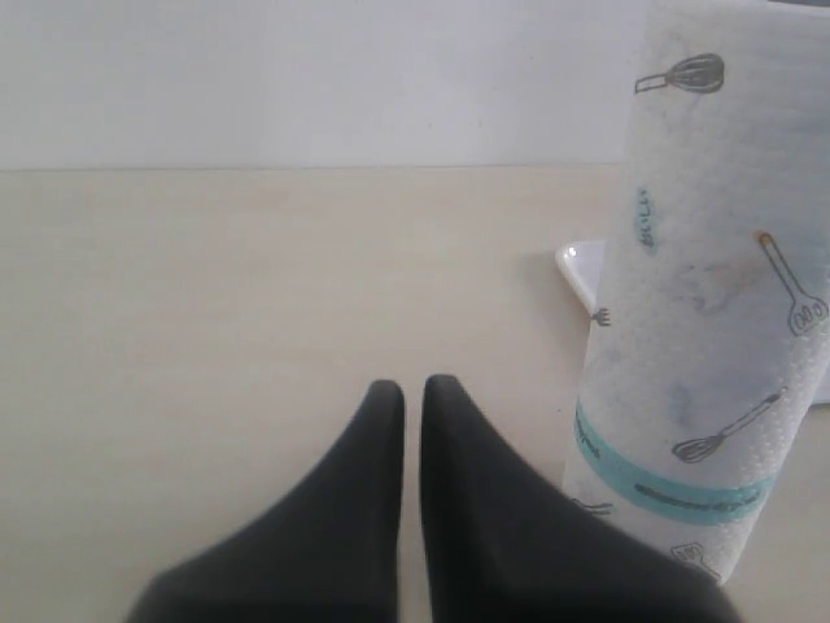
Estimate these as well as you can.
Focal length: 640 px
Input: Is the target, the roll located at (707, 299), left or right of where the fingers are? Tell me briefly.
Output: Confirmed: right.
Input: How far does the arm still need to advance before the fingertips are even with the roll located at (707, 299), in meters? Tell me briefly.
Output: About 0.082 meters.
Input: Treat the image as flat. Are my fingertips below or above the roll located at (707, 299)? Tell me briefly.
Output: The fingertips appear below the roll located at (707, 299) in the image.
